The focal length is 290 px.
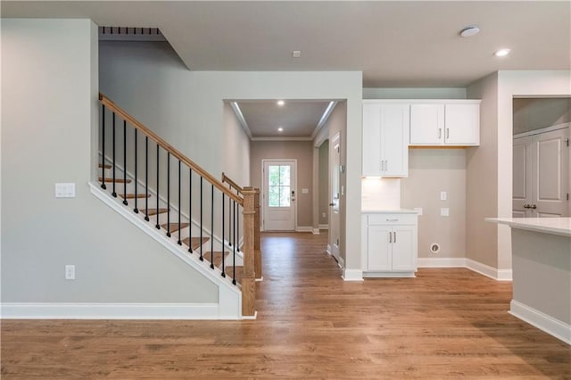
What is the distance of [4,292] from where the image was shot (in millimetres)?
2572

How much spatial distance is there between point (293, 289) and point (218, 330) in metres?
1.19

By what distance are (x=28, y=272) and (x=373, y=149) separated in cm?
399

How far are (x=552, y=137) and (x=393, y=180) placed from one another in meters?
2.32

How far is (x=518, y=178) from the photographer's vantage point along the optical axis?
4660mm

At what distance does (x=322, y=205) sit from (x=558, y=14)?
6.45 metres

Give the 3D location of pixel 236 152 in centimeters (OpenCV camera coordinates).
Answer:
(-94, -71, 554)

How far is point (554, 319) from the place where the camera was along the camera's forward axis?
2.33m

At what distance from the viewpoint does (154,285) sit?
8.52 ft

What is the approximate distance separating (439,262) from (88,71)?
4963 mm

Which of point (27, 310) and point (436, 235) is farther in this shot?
point (436, 235)

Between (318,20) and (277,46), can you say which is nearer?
(318,20)

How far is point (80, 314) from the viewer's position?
258 centimetres

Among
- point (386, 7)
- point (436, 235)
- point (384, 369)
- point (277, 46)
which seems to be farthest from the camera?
point (436, 235)

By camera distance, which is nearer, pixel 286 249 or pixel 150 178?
pixel 150 178

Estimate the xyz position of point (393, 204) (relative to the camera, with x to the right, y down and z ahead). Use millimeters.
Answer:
(1599, 219, 4281)

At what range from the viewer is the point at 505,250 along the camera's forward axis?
3744mm

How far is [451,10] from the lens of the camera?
2.41 metres

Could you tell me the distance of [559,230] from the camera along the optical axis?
6.61 feet

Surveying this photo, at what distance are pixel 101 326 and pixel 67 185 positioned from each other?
49.8 inches

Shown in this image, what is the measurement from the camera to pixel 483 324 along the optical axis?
2.52 metres

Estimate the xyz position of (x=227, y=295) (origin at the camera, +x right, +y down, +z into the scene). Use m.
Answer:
(-0.53, 0.95, 2.60)

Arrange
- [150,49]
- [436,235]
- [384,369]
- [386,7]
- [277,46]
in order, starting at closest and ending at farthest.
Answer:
1. [384,369]
2. [386,7]
3. [277,46]
4. [150,49]
5. [436,235]
